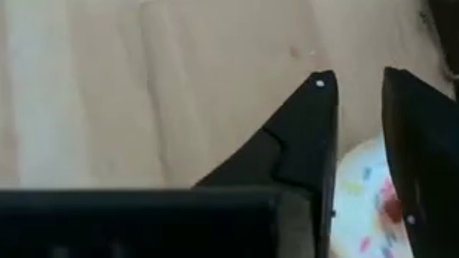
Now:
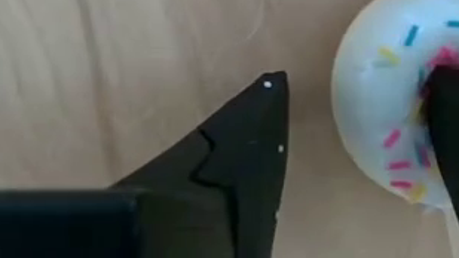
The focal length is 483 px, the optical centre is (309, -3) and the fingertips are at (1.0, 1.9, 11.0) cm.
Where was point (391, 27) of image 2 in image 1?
[353, 170]
